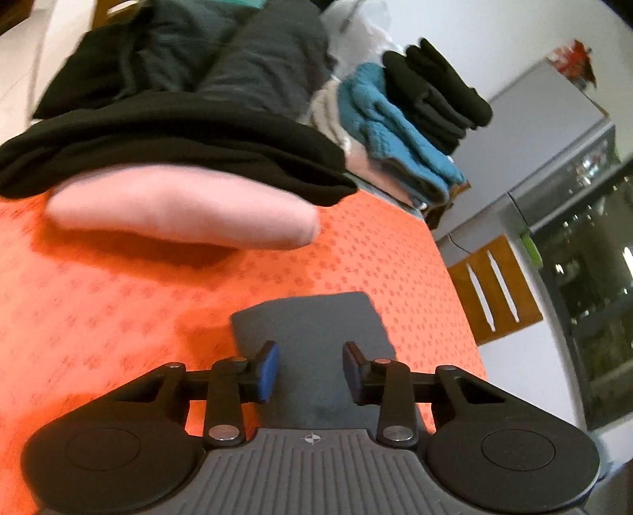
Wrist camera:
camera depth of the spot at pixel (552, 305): 131.8 cm
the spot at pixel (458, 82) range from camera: 43.4 cm
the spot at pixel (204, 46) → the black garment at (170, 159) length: 14.5 cm
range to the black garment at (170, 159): 16.1 cm
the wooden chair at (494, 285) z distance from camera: 108.2 cm
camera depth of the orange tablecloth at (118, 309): 18.7 cm
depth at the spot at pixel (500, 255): 107.7 cm
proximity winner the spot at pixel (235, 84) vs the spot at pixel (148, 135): the spot at pixel (148, 135)
